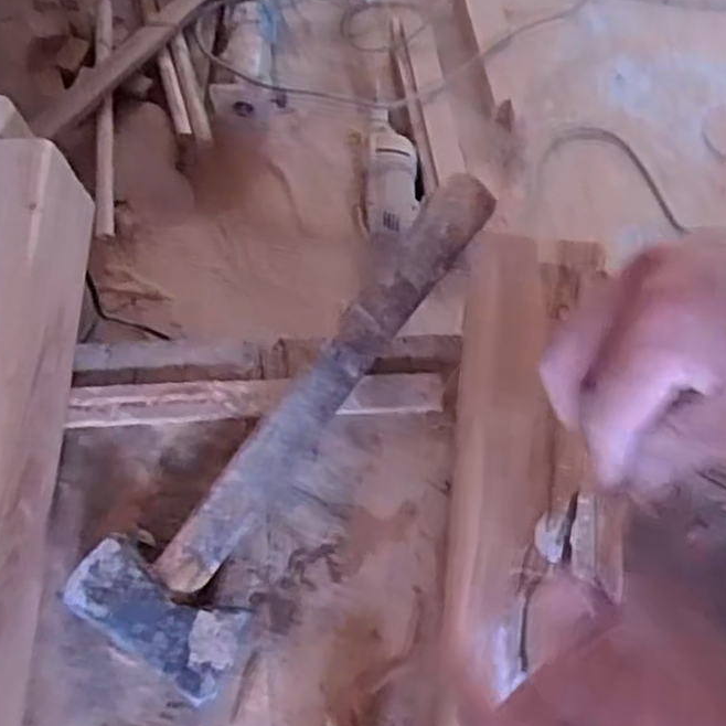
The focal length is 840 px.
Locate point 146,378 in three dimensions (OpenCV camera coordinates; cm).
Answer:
(-12.6, 0.9, 49.2)

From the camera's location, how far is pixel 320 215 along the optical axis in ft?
4.269

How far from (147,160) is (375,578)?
990mm

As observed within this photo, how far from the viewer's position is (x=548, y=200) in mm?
1302

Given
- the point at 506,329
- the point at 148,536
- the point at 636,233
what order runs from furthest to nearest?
1. the point at 636,233
2. the point at 148,536
3. the point at 506,329

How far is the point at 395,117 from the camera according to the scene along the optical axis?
50.51 inches

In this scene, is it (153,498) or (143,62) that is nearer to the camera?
(153,498)

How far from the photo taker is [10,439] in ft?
1.352

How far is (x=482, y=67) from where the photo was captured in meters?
1.305

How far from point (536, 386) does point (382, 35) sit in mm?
1113

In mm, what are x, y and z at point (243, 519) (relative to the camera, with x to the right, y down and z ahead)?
(-63, 83, 448)

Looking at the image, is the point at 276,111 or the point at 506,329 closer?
the point at 506,329

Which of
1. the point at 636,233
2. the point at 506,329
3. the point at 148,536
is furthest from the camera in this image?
the point at 636,233

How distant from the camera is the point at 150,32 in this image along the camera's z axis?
130.5 cm

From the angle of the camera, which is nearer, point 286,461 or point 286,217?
point 286,461

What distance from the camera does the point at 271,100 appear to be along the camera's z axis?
1283 millimetres

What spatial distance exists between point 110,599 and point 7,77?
113.6 cm

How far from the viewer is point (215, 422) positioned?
486 mm

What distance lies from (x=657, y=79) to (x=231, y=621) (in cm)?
121.0

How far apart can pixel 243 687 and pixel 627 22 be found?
4.221 feet

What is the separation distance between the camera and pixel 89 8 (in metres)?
1.357

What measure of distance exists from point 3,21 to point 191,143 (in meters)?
0.370

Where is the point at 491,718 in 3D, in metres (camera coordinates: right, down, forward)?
(0.045, 0.125, 0.297)
